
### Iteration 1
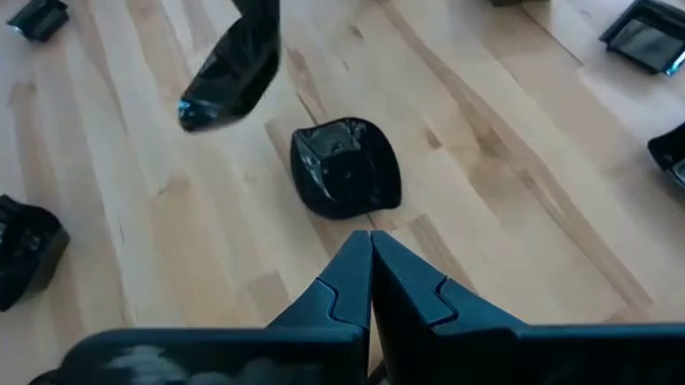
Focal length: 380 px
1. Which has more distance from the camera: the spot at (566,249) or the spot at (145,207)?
spot at (145,207)
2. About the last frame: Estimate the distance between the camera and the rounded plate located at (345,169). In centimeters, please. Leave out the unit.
30.7

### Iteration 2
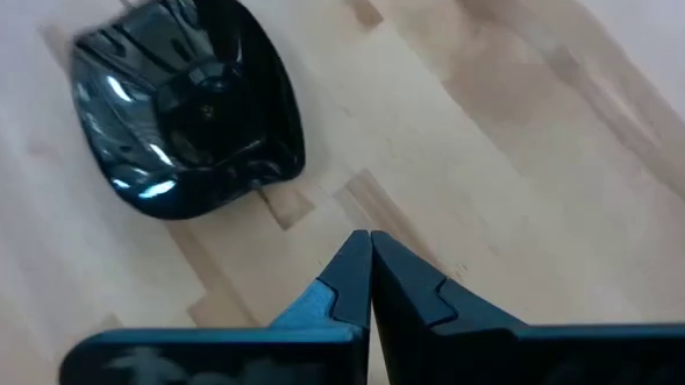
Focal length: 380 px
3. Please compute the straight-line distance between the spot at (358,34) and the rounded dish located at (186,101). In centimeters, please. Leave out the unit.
7.5
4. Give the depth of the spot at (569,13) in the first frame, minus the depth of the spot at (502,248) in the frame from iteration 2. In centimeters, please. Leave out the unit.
20.4
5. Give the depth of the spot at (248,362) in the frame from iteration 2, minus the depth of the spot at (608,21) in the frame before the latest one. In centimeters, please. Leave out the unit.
-30.5
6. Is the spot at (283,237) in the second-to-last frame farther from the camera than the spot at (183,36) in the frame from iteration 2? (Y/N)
Y
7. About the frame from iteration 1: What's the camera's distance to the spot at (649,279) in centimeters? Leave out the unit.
26.7
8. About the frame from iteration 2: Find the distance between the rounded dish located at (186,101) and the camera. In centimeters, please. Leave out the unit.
14.3
